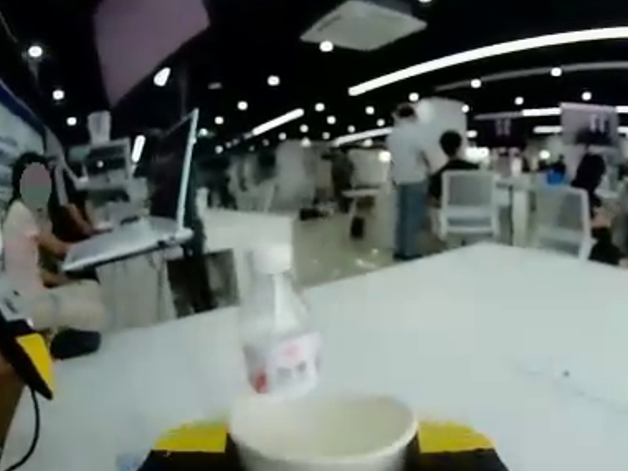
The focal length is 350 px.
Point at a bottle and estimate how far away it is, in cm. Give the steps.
Location: (281, 341)
Edge pixels: (241, 327), (308, 316)
Size in the image = √((308 - 241)² + (327 - 316)²) = 68 px
Actual size ≈ 5.0 cm
Depth = focal length · actual size / size in the image = 350 · 5.0 / 68 = 25.7 cm
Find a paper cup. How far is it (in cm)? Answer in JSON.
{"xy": [321, 460], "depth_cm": 7.3}
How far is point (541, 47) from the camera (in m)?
3.265
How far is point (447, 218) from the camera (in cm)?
268.5
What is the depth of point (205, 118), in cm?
473.9
